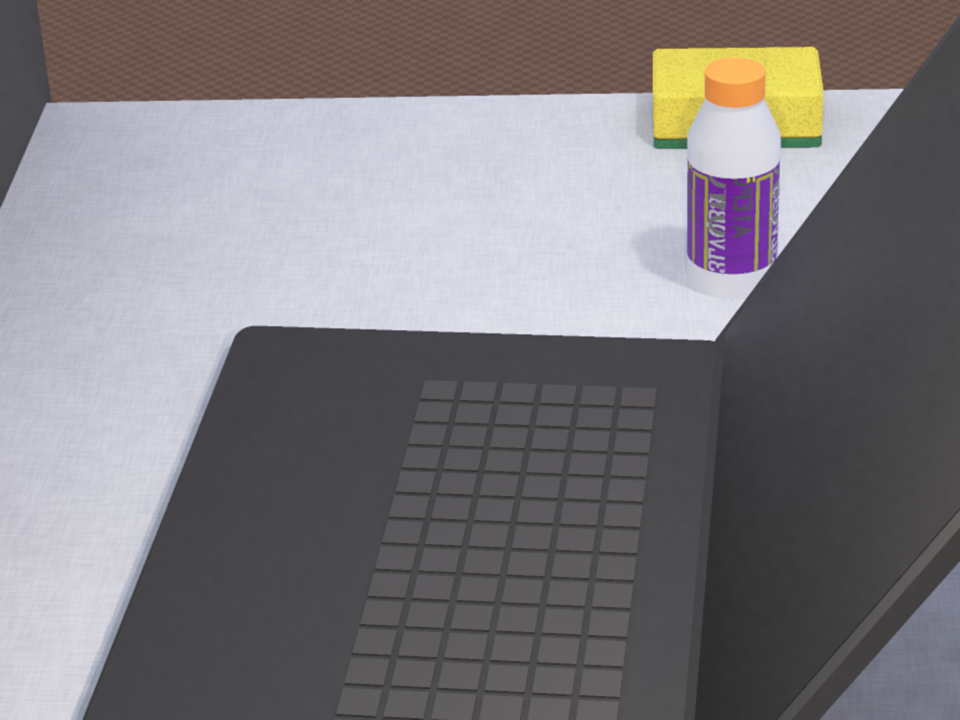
What is the distance between the camera and the surface at [536, 10]? Give it in feet. Just the number.
12.4

Need to know if the laptop at [582, 493] is further from the camera than the surface at [94, 151]. True or false?
false

Guess how far the surface at [685, 143] is from the lens. Give it in feet. Just the number.
4.6

What depth does the camera see the bottle at [732, 182] at? Give it in feet. Just the number.
4.0

How far does the bottle at [732, 182] sit from the surface at [94, 151]? Give it in feet. Just the number.
1.3

Which one is closer up, the surface at [497, 26] or the surface at [257, 398]?
surface at [257, 398]

